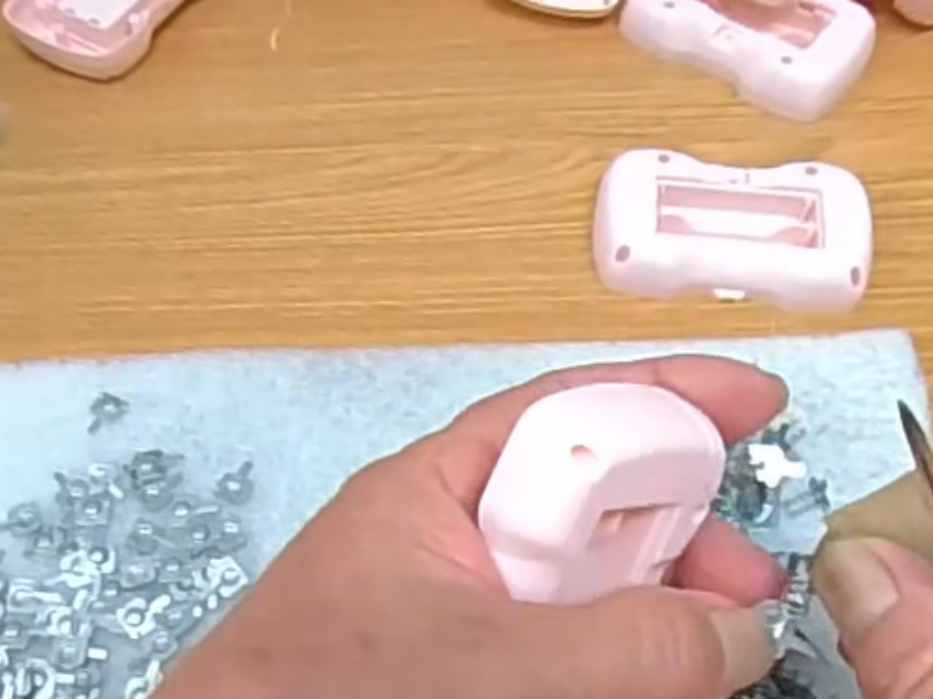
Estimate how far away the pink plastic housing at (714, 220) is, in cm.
37.2
